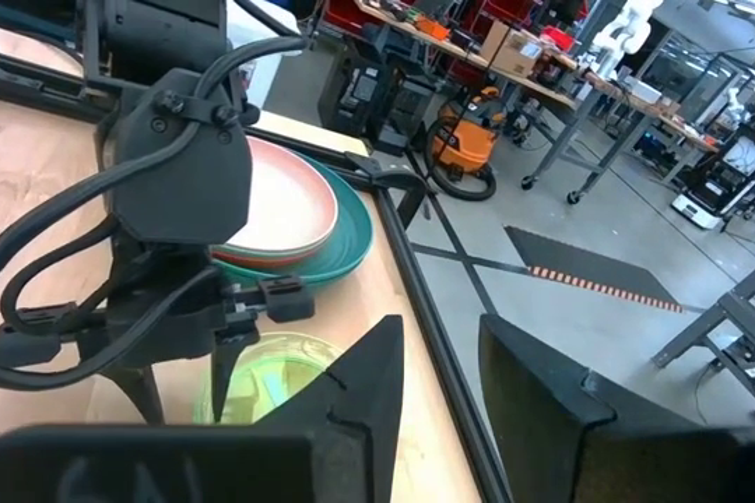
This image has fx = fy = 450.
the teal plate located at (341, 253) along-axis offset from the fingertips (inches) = 15
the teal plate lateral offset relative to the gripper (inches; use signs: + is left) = +3
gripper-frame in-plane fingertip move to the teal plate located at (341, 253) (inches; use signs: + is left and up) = +3, -5
